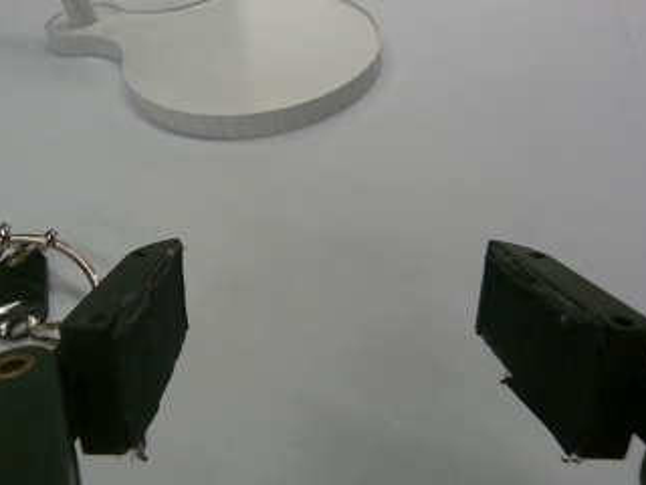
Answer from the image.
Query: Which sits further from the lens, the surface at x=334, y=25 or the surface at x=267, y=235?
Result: That would be the surface at x=334, y=25.
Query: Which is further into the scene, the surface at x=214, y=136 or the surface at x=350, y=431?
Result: The surface at x=214, y=136 is further.
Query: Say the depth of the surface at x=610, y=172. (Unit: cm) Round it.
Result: Approximately 22 cm.
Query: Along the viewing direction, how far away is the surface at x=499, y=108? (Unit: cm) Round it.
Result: I'd say 25 cm.
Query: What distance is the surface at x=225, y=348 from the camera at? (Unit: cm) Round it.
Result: Approximately 17 cm.
